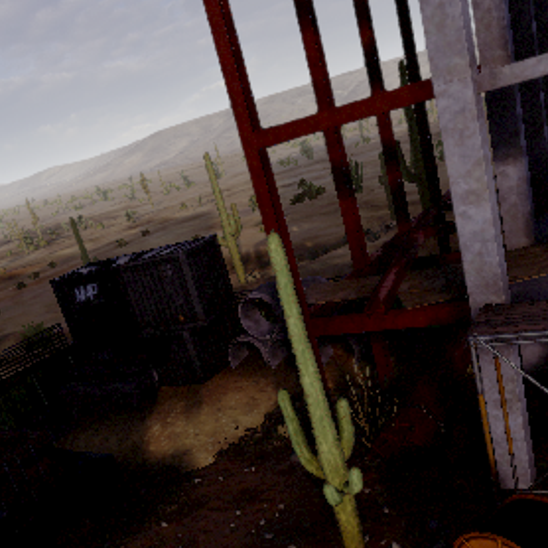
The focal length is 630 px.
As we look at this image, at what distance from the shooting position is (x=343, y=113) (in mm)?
11997

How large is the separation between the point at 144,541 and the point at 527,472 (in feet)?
27.5

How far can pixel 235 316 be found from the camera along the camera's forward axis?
2425 cm

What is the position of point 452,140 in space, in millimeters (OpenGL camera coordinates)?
(2964, 2108, -11174)

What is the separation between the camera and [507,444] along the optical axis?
1203cm

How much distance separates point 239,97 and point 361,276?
6.29 meters

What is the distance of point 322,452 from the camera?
1126cm

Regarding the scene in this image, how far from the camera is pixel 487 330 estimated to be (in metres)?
10.2

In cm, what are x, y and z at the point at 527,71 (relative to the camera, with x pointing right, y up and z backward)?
(395, 304, -1069)

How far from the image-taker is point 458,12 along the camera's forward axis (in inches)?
419

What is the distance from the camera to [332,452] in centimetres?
1121

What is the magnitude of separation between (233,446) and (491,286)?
8801 mm

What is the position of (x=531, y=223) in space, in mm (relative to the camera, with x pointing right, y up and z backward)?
(5775, 993, -14805)

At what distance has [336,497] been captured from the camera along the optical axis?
1089 centimetres

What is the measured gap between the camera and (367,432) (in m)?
15.4
